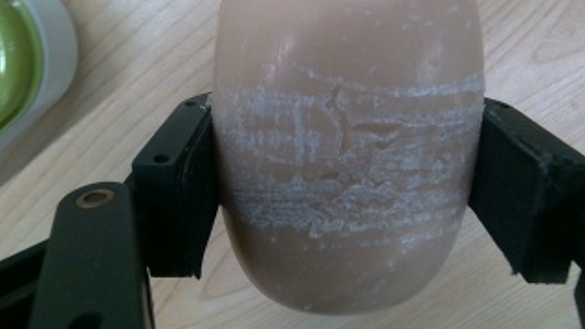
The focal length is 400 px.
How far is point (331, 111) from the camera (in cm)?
6.4
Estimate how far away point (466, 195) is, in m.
0.080
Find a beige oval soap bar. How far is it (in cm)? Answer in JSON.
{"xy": [343, 34], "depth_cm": 6.2}
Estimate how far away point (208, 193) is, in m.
0.079
